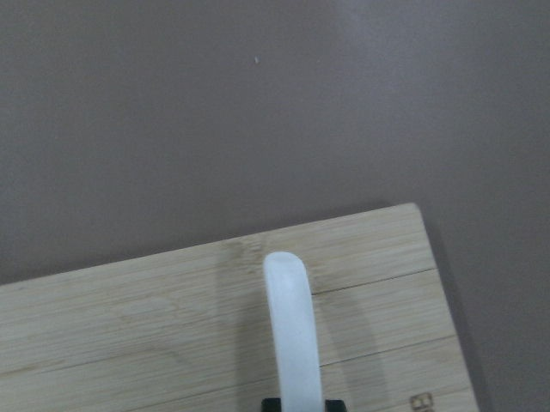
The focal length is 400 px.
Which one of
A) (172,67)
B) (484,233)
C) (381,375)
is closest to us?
(381,375)

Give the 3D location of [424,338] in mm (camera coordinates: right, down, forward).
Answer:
(66, 58, 178)

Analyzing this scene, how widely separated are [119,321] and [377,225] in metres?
0.126

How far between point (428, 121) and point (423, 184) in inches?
1.51

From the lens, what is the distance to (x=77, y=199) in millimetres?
207

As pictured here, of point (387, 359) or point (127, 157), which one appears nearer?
point (387, 359)

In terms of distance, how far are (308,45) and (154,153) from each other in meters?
0.110

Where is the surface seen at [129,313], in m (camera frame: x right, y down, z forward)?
(-0.065, 0.047, 0.177)

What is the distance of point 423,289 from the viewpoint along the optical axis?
184 millimetres

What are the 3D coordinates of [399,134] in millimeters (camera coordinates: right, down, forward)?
(69, -41, 224)

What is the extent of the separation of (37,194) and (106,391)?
10.7 centimetres

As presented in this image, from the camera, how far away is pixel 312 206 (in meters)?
0.210

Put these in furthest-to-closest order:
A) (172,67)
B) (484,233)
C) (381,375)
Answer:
(172,67)
(484,233)
(381,375)

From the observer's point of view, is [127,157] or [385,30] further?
[385,30]

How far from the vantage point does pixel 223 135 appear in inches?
8.66

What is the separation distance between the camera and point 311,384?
0.429 feet

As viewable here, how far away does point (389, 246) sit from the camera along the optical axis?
189 mm

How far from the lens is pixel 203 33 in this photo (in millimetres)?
237

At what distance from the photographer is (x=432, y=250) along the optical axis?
0.206 meters

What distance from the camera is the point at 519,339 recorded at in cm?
19.5

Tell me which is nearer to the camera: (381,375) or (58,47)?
(381,375)

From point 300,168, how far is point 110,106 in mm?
111

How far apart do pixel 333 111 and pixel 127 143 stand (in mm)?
115
